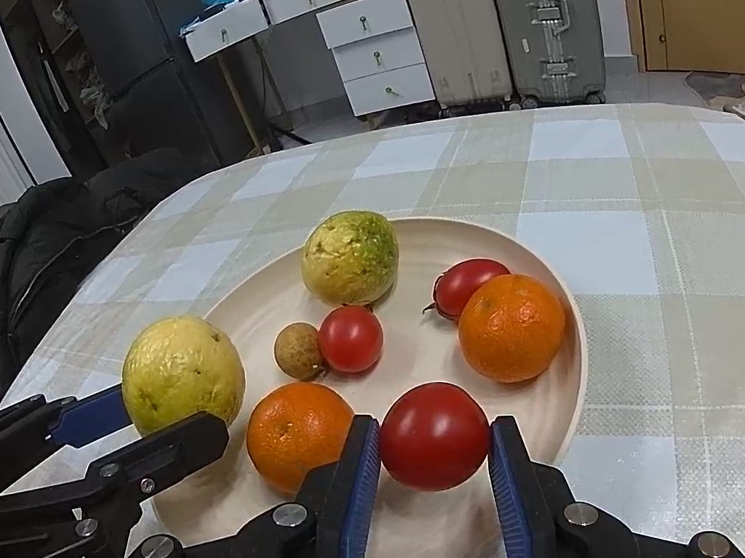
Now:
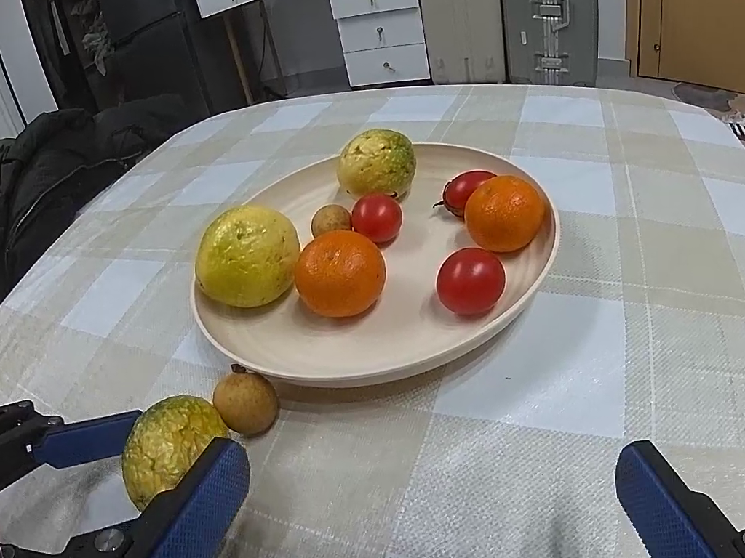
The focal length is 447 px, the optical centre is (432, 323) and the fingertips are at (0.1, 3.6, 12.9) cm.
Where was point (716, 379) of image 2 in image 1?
out of view
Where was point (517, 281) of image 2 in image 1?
[536, 424]
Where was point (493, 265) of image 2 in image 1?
[478, 420]
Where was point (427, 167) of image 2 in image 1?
[415, 248]
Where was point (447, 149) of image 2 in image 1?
[437, 223]
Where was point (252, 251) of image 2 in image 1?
[184, 398]
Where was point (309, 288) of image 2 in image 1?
[264, 468]
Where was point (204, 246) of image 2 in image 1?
[130, 387]
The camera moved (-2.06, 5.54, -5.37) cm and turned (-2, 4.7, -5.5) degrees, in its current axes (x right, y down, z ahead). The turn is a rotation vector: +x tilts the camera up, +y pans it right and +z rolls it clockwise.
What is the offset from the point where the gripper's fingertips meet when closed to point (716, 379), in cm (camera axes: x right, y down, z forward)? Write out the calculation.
Same point in image 1: out of view, so can't triangulate
Estimated depth ~ 16.7 cm
Right of the camera ~ 12.5 cm
Down from the camera ~ 2.5 cm
Offset = (right, down, depth) - fingertips = (12.5, 2.5, 16.7) - (0.1, 3.6, 12.9) = (12.4, -1.1, 3.8) cm
Between the fingers? no
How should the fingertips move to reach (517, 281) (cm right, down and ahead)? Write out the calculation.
Same point in image 1: (536, 424)
Lens distortion: small
Without the rotation = (536, 424) rotated by (2, -4.7, 5.5) degrees = (488, 414)
Shift in y = 414 - 281 = 133 px
Pixels from centre = 414 - 323 = 91 px
Depth = (focal length * move down - pixels from centre * move ahead) / shift = (447 * 5.54 - 91 * (-5.37)) / 133 = (2476.38 - (-488.67)) / 133 = 2965.05 / 133 = 22.3 cm
Right of the camera = (x - centre x) * depth / focal length = (517 - 432) * 22.3 / 447 = 4.2 cm
Down from the camera = (y - centre y) * depth / focal length = (281 - 323) * 22.3 / 447 = -2.1 cm
Offset = (right, down, depth) - fingertips = (4.2, -2.1, 22.3) - (0.1, 3.6, 12.9) = (4.1, -5.7, 9.4) cm
Between the fingers? no
